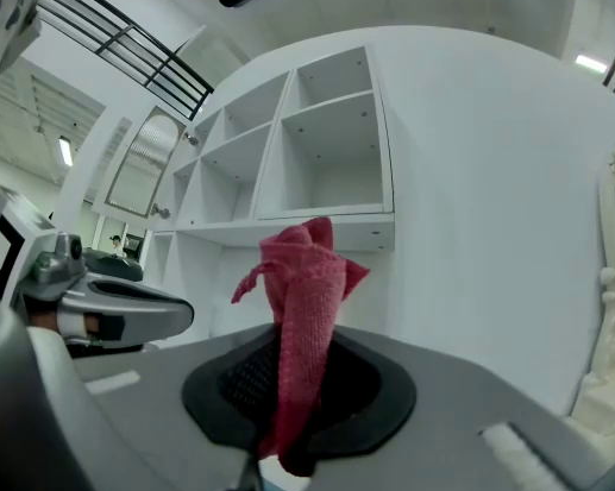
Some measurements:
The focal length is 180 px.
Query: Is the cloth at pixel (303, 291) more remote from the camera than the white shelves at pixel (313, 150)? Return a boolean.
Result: False
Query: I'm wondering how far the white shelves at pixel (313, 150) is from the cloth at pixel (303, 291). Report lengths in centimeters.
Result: 54.4 centimeters
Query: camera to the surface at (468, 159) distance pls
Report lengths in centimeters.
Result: 39.0 centimeters
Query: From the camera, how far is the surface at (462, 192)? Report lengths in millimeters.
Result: 389 millimeters
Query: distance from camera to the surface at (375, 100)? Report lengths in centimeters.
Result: 29.9 centimeters
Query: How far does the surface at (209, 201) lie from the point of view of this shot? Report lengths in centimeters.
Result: 65.9 centimeters
